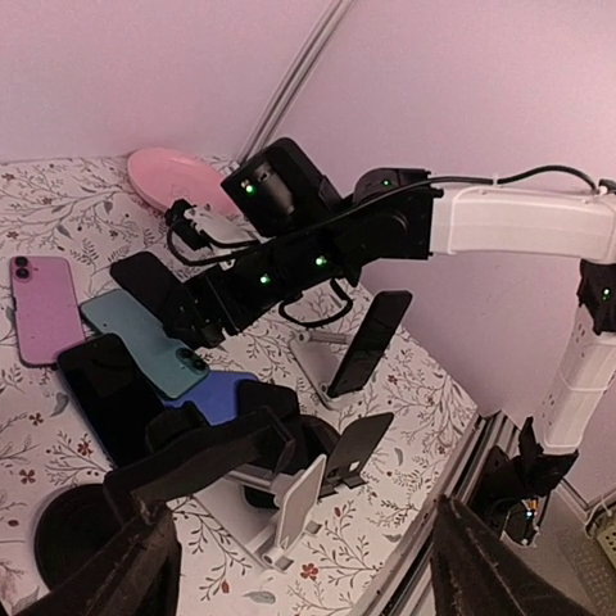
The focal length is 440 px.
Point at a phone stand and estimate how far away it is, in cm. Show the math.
Pixel: (315, 356)
Edges: (319, 331), (330, 409)
Size in pixels = √((330 − 319)² + (409 − 331)²) = 79 px
Real size ≈ 9.9 cm
Distance from the camera = focal length × real size / size in pixels = 440 × 9.9 / 79 = 55.1 cm
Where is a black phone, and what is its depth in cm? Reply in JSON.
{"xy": [116, 397], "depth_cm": 36.4}
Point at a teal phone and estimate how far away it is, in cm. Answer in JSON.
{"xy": [172, 366], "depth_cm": 42.7}
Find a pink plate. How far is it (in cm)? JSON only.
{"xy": [163, 176], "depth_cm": 68.6}
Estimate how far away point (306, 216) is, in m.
0.345
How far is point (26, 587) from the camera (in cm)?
22.3
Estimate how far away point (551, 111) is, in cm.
58.1
